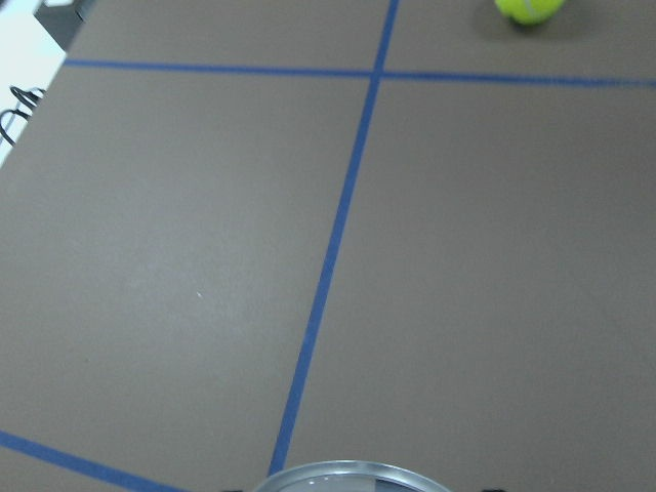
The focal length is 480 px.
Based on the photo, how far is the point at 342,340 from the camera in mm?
326

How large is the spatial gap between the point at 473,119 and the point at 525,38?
86 mm

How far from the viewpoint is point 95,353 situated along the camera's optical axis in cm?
36.1

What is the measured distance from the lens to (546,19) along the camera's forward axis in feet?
1.253

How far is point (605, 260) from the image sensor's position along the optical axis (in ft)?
1.012

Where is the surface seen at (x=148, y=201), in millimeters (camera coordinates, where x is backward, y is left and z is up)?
(-400, 151, 39)

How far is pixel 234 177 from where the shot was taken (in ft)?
1.278

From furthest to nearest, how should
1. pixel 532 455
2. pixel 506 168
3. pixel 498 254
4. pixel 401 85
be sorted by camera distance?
pixel 401 85 > pixel 506 168 > pixel 498 254 > pixel 532 455

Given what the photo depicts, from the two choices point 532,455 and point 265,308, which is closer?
point 532,455

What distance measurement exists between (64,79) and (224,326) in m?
0.318

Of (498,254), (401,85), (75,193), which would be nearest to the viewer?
(498,254)

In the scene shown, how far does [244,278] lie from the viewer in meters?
0.357

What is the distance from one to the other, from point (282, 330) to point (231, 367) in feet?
0.146

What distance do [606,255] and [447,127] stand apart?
144 mm

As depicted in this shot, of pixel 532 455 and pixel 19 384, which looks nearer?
pixel 532 455

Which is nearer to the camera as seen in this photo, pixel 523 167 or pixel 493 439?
pixel 493 439

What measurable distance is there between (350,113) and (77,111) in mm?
266

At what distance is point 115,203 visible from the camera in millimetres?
406

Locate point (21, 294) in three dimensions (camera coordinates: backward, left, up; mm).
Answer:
(-394, 255, -39)

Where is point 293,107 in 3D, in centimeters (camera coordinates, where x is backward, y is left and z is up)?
(-40.2, 2.9, 11.9)

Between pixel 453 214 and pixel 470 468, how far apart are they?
16.6 centimetres

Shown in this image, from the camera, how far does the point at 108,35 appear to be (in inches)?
18.84

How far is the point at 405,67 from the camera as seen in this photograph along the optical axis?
39.3 cm
